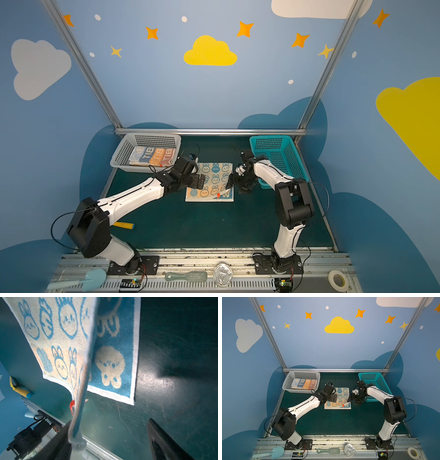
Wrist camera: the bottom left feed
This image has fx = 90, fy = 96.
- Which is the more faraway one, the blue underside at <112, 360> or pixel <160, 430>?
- The blue underside at <112, 360>
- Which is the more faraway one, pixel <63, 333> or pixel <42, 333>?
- Pixel <42, 333>
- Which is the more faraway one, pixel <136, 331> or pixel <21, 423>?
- Pixel <21, 423>
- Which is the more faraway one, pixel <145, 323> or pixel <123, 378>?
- Pixel <123, 378>
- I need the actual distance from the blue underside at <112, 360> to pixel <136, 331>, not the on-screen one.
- 4.9 centimeters
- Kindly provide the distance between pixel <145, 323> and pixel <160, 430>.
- 9.6 centimeters
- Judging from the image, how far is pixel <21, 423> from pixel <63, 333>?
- 83.1 centimeters
